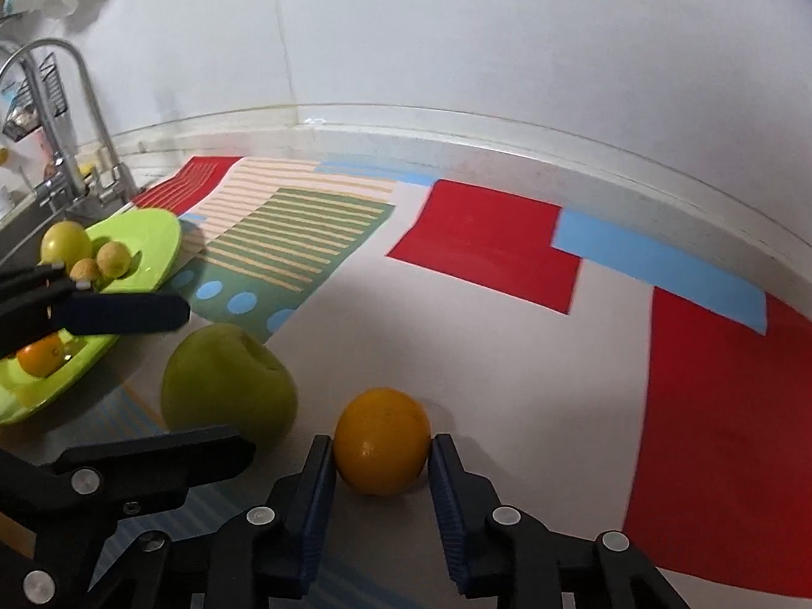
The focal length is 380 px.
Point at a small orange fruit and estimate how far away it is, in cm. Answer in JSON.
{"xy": [381, 445], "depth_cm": 10.4}
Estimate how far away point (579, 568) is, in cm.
6.2
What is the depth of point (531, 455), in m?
0.128
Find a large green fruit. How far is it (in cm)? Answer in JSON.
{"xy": [218, 377], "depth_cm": 10.5}
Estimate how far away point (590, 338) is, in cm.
16.1
